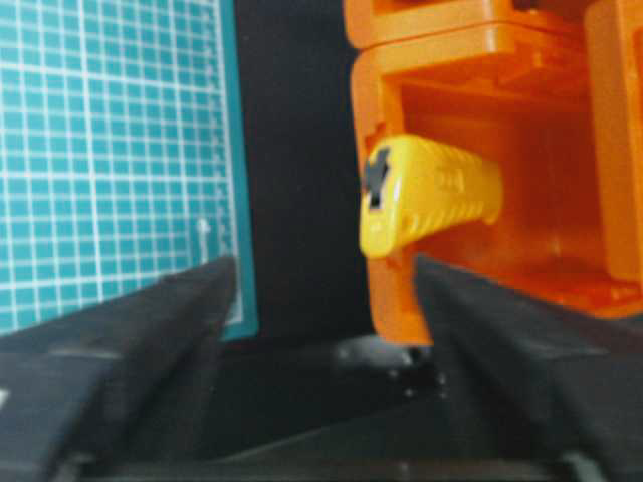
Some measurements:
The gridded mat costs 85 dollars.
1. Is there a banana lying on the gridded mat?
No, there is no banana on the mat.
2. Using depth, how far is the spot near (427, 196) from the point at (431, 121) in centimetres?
I get 7.4 centimetres.
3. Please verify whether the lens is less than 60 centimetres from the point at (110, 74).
Yep
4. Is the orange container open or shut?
Open.
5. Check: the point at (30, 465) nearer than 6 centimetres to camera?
Nope
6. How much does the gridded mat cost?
The gridded mat costs 85 dollars.
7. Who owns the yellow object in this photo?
Can't tell from the photo.
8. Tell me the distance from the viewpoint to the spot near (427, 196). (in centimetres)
Somewhere near 21.5 centimetres.
